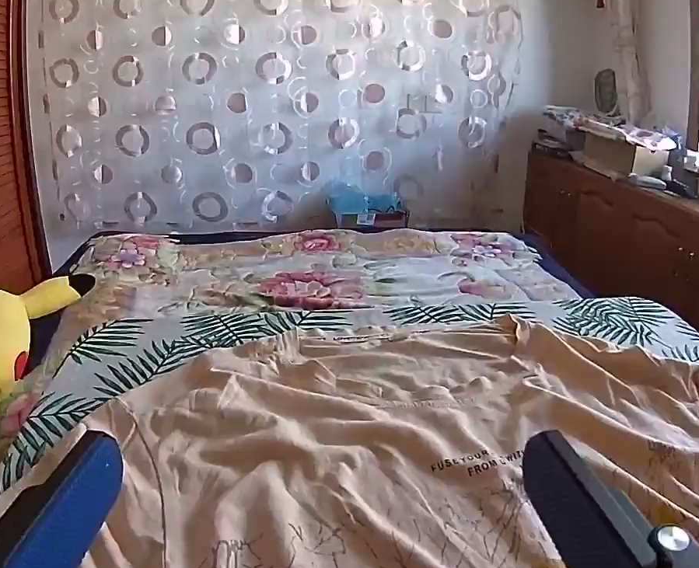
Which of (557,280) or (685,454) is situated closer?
(685,454)

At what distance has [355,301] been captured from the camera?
111.0cm

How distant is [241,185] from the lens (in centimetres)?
203.8

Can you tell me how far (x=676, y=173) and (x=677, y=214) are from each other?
0.364 metres

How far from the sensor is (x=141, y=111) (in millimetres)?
1829

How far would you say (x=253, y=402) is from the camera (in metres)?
0.321

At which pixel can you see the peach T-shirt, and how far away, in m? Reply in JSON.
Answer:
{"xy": [371, 441], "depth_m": 0.295}

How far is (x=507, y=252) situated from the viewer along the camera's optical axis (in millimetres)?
1481

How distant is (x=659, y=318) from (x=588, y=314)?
10.2cm

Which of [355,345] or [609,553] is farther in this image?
[355,345]

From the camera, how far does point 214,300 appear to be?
1089mm

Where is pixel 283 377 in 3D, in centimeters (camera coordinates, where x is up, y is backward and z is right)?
(-7.1, -36.1, -5.0)

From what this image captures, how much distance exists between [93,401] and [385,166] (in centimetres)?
193.1

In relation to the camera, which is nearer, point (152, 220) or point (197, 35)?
point (197, 35)

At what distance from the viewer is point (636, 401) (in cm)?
32.7

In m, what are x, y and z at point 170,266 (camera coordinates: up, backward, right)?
(0.053, -1.281, -0.500)

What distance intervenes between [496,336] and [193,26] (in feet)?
6.232

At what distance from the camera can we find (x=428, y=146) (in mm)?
2092
